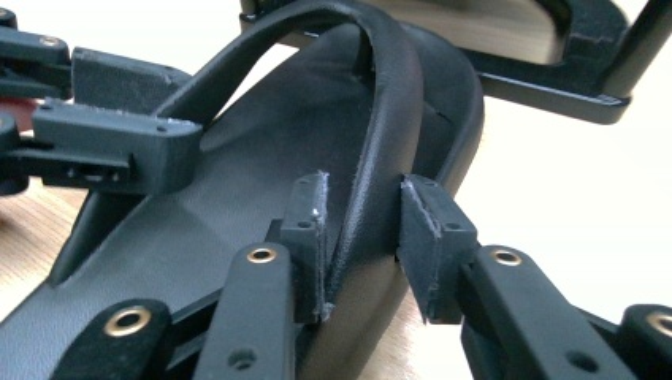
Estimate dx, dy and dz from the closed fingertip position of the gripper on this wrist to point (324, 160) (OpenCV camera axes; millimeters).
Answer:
(-14, -19, 37)

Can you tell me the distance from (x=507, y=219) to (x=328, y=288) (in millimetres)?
103

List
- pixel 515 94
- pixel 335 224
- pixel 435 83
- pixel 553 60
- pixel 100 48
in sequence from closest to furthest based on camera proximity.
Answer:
pixel 335 224, pixel 435 83, pixel 515 94, pixel 553 60, pixel 100 48

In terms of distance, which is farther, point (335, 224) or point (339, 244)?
point (335, 224)

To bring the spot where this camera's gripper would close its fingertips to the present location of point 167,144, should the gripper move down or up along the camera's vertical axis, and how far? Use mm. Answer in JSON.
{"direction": "up", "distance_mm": 19}

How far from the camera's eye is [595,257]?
0.135m

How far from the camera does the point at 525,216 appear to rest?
14.9cm

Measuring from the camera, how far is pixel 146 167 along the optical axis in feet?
0.326

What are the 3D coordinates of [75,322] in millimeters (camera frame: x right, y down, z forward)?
(-81, 41, 106)

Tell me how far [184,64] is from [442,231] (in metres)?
0.237

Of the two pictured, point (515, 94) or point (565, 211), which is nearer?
point (565, 211)

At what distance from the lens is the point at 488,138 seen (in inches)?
7.21

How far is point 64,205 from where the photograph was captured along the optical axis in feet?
0.522

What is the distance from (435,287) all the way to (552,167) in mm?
132

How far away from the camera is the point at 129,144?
3.70 inches

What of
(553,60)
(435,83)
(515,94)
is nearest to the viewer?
(435,83)

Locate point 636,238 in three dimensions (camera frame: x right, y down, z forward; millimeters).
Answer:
(124, 20, 141)

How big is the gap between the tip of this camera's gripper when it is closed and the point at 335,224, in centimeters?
1.3

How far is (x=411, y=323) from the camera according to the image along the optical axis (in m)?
0.119

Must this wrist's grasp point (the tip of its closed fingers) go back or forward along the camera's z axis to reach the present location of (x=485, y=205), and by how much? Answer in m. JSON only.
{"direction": "forward", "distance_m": 0.041}

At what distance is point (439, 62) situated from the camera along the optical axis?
17.9cm

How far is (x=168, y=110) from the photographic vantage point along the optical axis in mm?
127

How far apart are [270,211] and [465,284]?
8.0 cm

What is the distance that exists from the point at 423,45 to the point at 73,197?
19.3cm

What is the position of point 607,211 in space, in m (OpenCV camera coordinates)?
(0.119, 0.010, 0.150)

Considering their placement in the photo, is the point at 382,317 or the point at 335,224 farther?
the point at 335,224

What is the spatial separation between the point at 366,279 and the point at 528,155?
132 millimetres
